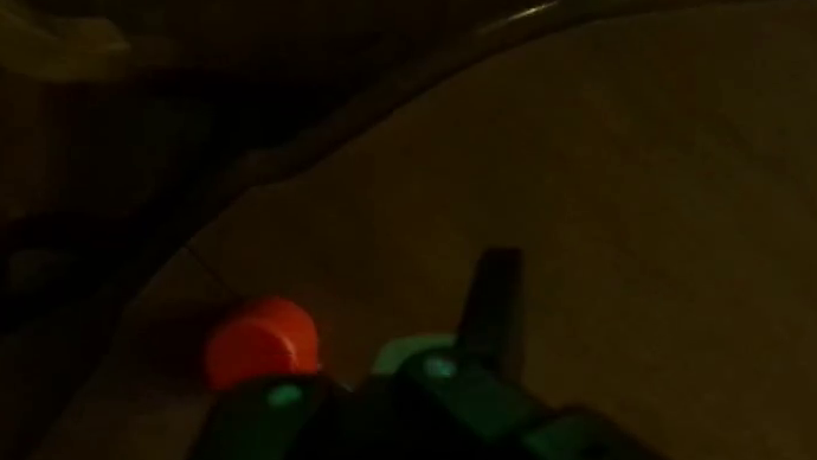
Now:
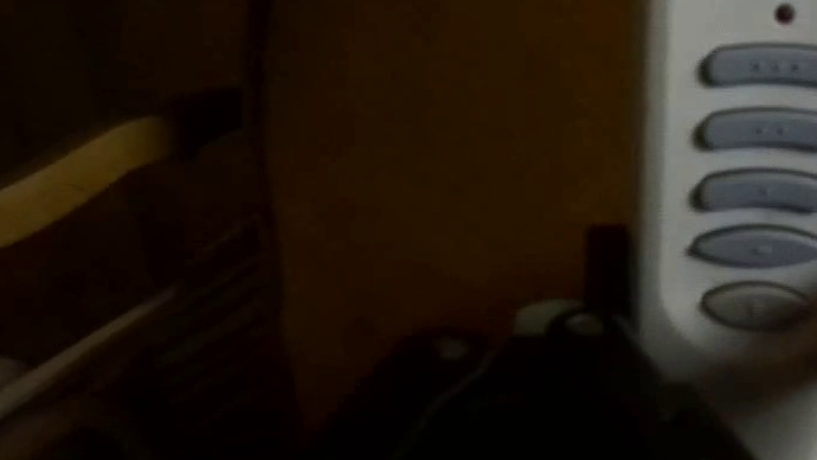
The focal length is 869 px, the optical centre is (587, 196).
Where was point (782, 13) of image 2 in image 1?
out of view
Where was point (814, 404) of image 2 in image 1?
moved
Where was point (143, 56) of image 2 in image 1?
out of view
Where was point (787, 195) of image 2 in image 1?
out of view
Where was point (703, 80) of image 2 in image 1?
out of view
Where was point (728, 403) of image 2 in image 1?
moved
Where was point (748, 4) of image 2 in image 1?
out of view
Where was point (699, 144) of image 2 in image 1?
out of view
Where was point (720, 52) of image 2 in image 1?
out of view
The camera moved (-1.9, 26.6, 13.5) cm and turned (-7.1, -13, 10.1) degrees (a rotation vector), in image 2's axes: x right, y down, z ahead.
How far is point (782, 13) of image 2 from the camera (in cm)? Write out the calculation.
Match in image 1: out of view, so can't triangulate
Depth ≈ 13.6 cm
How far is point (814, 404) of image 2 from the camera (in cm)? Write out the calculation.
Match in image 1: it moved, so can't triangulate
Depth ≈ 16.3 cm
